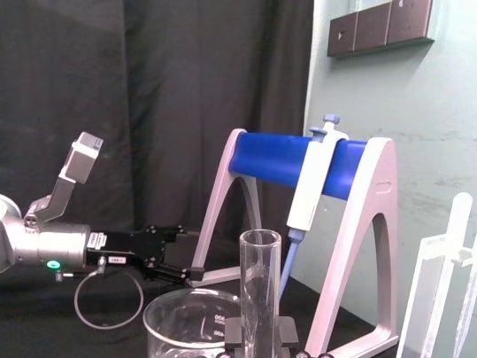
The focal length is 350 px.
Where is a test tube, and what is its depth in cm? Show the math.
Location: (257, 323)
Edge pixels: (241, 314), (278, 314)
Span in the image = 278 - 241 = 37 px
Physical span ≈ 1.5 cm
Depth = focal length × physical span / span in the image = 350 × 1.5 / 37 = 14.2 cm
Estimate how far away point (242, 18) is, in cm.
86.4
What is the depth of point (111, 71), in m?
0.77
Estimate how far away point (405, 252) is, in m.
0.78
